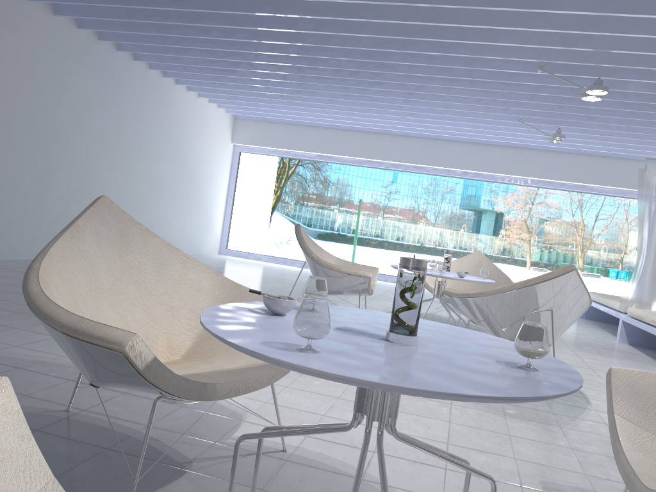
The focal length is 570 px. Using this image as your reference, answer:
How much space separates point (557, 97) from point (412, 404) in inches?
187

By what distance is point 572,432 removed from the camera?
258 cm

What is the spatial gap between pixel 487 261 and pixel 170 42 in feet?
13.3

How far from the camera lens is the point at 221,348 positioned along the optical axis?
6.29 feet

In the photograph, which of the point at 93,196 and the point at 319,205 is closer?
the point at 93,196

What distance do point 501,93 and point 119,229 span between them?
538cm

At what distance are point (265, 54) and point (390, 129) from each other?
10.9 ft

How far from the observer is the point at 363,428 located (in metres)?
2.22

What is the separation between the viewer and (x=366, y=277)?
14.2 ft

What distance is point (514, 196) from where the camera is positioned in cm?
1068

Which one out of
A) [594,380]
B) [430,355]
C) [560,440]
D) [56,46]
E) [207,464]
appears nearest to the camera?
[430,355]

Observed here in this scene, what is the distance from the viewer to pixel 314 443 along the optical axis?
200 centimetres

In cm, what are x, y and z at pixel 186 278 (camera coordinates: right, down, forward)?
(-51, 12, 205)

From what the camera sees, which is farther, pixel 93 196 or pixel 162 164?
pixel 162 164

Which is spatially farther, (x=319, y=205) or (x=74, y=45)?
(x=319, y=205)

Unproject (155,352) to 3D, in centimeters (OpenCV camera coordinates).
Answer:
(-56, 35, 185)

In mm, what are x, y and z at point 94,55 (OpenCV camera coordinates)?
(-2591, -2115, 6305)

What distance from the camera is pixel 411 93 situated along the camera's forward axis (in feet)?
22.6

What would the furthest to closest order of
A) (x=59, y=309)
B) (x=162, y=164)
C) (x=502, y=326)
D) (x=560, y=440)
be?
(x=162, y=164), (x=502, y=326), (x=560, y=440), (x=59, y=309)

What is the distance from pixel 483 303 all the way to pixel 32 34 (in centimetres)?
486

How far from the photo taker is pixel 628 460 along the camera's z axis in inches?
54.2

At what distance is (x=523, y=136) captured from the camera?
827cm

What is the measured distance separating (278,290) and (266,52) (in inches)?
98.9
